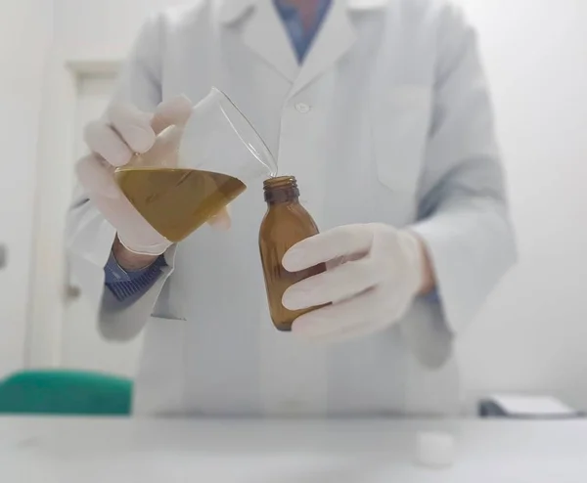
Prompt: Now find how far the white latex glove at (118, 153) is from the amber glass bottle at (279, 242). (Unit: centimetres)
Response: About 13.8 cm.

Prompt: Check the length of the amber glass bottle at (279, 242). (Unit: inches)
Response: About 4.5 in.

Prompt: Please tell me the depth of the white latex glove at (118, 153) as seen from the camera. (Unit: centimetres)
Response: 62.1 cm from the camera.

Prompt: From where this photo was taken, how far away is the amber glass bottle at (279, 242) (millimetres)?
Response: It's 609 mm away.

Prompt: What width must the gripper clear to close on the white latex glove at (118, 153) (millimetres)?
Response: About 106 mm.

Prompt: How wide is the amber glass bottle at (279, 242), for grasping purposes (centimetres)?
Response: Just about 5.0 cm.

